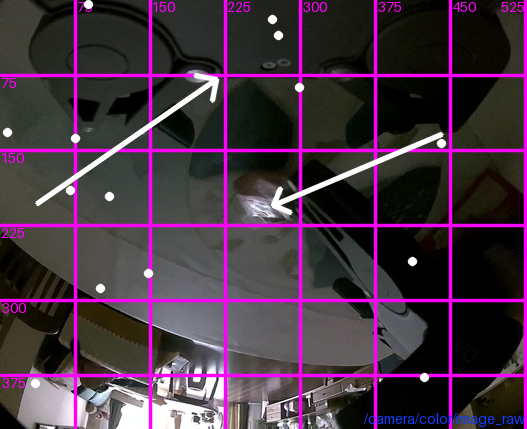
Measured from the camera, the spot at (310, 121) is 18.1 cm away.
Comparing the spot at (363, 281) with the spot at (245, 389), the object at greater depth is the spot at (245, 389).
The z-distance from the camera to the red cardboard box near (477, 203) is 19.3 cm.
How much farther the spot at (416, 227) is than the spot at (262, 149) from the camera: 4.4 cm.
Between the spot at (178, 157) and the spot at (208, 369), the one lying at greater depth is the spot at (208, 369).
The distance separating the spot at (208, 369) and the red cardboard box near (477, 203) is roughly 309.0 cm.
